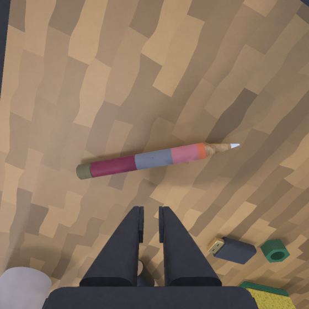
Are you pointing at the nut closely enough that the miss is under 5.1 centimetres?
No

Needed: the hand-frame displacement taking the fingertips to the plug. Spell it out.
Right: seven centimetres, then down: six centimetres, then forward: two centimetres

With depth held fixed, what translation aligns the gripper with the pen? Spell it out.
Left: zero centimetres, then up: three centimetres

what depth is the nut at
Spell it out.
Eighteen centimetres

